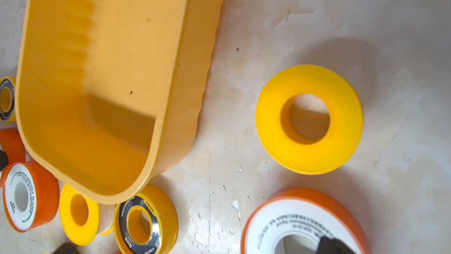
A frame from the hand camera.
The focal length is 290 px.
Query: 9 cm of clearance, enough for the yellow spool seen at (302, 155)?
Result: yes
Query: The yellow spool seen at (302, 155) to the shallow yellow-orange plastic storage box seen at (120, 26), how far, in cm?
Result: 20.4 cm or so.
